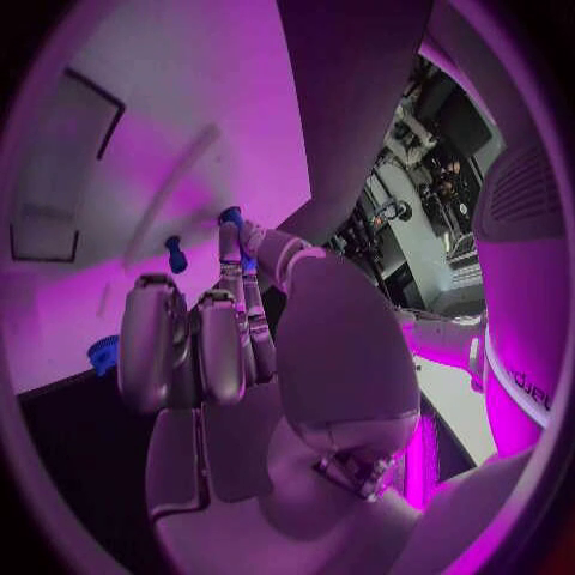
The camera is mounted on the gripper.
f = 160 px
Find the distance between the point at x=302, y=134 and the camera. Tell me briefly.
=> Roughly 107 mm from the viewpoint.
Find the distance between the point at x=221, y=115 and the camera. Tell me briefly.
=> Roughly 62 mm from the viewpoint.
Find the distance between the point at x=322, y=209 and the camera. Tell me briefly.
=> Roughly 286 mm from the viewpoint.
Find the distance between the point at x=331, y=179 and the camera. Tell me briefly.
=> Roughly 204 mm from the viewpoint.
